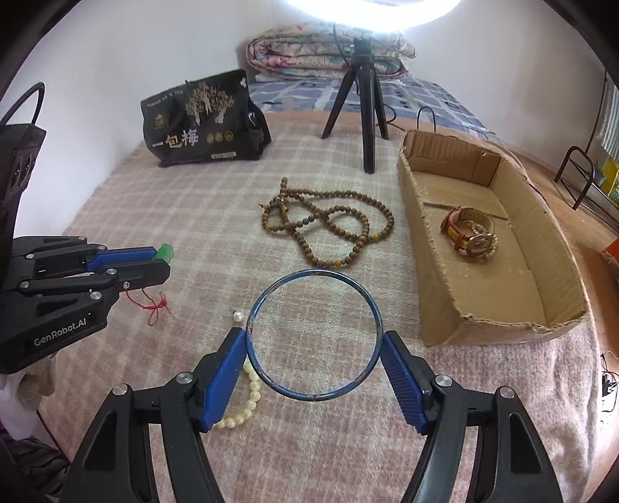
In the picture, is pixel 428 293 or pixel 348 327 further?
pixel 348 327

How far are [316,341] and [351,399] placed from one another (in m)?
0.052

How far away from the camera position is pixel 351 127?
0.398 metres

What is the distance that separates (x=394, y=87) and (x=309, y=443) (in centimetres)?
112.4

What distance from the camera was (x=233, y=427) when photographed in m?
0.138

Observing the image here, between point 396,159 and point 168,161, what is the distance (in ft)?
1.330

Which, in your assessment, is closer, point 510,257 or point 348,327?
point 348,327

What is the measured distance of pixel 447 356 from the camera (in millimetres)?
158

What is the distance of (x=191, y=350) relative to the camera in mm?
173

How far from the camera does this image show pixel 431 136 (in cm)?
25.1

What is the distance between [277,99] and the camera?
23.09 inches

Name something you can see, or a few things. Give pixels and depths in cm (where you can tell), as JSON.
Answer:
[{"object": "black tripod", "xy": [367, 113], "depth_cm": 27.0}, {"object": "pale bead bracelet", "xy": [244, 402]}, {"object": "open cardboard box", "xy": [433, 290], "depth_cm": 14.4}, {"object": "watch", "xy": [472, 236], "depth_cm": 19.0}, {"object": "blue bangle", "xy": [314, 335]}]

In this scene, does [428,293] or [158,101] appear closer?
[428,293]

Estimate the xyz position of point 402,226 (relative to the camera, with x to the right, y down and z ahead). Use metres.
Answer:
(0.096, -0.045, 0.237)

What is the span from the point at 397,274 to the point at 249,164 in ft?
0.888

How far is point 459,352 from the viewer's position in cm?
15.8

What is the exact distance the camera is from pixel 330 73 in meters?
0.803

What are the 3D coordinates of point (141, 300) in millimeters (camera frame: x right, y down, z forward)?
(-179, 33, 202)
